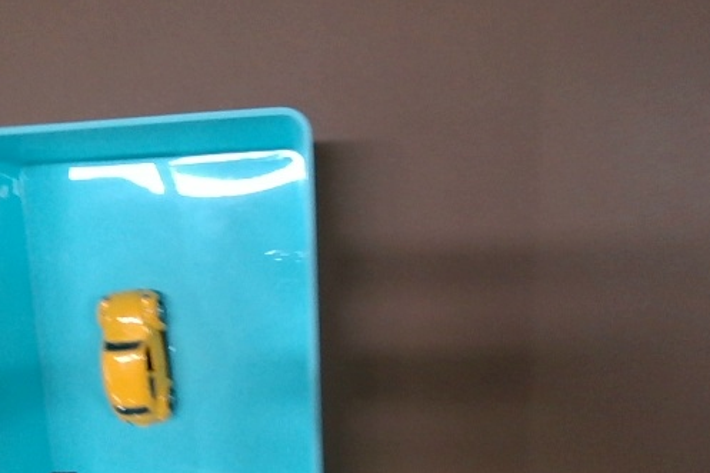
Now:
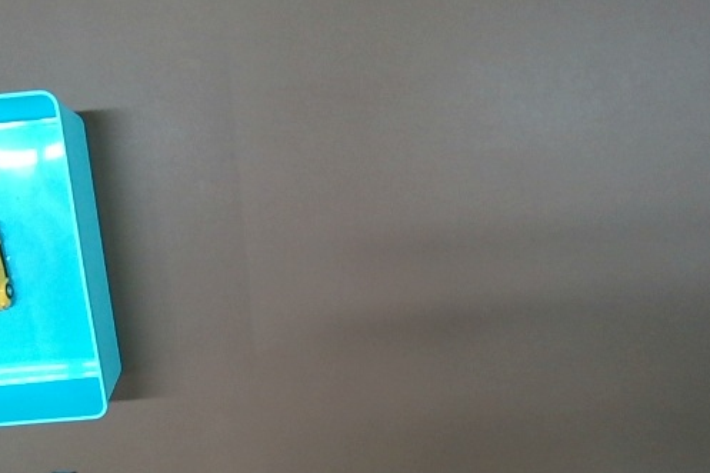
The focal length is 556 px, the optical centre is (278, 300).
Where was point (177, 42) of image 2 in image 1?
[463, 42]
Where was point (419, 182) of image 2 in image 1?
out of view
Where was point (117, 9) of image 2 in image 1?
out of view
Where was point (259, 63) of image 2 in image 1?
[590, 77]
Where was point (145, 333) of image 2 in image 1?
out of view
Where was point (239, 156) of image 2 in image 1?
[540, 219]
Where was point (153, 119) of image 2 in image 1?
[412, 158]
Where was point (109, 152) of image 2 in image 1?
[339, 204]
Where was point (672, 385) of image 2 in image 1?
out of view
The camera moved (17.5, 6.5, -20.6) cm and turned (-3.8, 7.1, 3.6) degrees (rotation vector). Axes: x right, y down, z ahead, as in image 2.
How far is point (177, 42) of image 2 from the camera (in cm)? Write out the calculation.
Match in image 1: (463, 42)
Lens distortion: small
Corrected for the turn = (463, 42) rotated by (3.8, -7.1, -3.6) degrees = (377, -4)
Shift in x = 377 - 177 = 200 px
Pixels from centre = 377 - 278 = 99 px
Depth = (focal length * move right - pixels from centre * move ahead) / shift = (556 * 17.5 - 99 * (-20.6)) / 200 = (9730 - (-2039.4)) / 200 = 11769.4 / 200 = 58.8 cm
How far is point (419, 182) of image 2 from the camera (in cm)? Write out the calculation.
Match in image 1: out of view, so can't triangulate
Estimated depth ~ 62.1 cm
